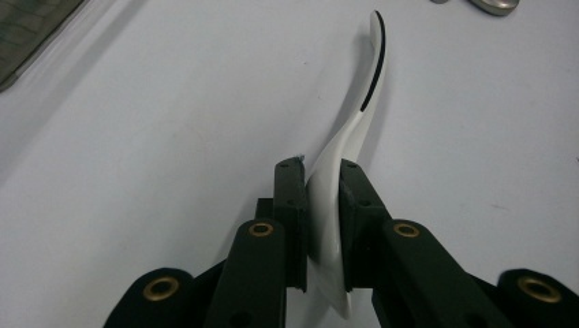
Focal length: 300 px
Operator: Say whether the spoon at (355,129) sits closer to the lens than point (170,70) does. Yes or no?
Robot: yes
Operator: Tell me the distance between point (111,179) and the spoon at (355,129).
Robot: 10.9 cm
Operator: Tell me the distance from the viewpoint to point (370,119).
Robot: 13.7 cm
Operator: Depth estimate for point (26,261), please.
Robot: 11.8 cm
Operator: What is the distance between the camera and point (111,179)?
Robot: 13.0 cm
